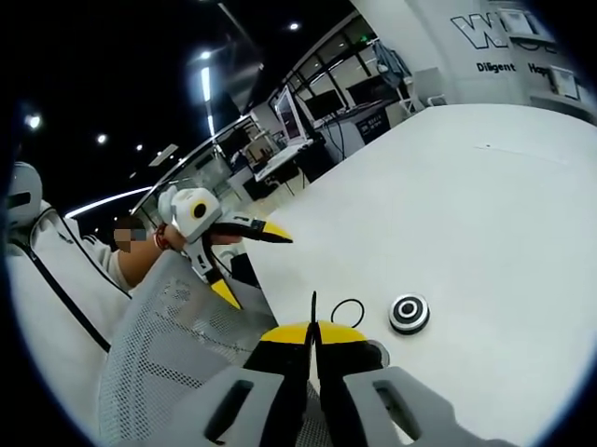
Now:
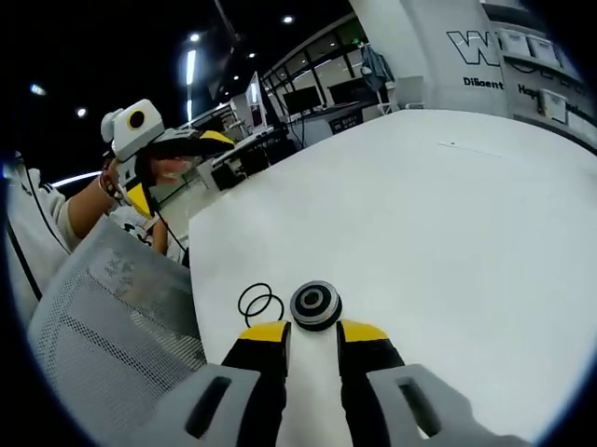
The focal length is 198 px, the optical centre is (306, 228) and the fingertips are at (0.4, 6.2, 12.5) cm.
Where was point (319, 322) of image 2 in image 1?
[414, 328]
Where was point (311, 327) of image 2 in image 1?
[406, 332]
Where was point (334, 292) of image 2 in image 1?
[424, 303]
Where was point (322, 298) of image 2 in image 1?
[416, 308]
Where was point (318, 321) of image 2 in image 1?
[414, 327]
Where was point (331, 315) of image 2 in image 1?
[423, 322]
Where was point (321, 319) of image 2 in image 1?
[416, 326]
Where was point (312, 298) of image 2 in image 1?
[408, 308]
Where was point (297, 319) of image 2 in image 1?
[394, 326]
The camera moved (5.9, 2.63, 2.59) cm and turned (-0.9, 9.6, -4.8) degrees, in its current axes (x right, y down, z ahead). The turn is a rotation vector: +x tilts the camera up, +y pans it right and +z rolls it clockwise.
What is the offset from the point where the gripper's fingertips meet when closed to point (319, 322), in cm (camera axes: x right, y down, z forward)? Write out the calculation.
Same point in image 1: (414, 328)
Lens distortion: too large to triangulate
Estimated depth ≈ 14.1 cm
Right of the camera ≈ 1.0 cm
Down from the camera ≈ 7.3 cm
From the fingertips = (right, down, depth) − fingertips = (1.0, 7.3, 14.1) − (0.4, 6.2, 12.5) = (0.6, 1.1, 1.6) cm
Between the fingers? no
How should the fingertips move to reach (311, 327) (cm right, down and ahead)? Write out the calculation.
Same point in image 1: (406, 332)
Lens distortion: too large to triangulate
Estimated depth ≈ 14.6 cm
Right of the camera ≈ 0.3 cm
Down from the camera ≈ 8.0 cm
From the fingertips = (right, down, depth) − fingertips = (0.3, 8.0, 14.6) − (0.4, 6.2, 12.5) = (-0.1, 1.8, 2.1) cm
Between the fingers? no
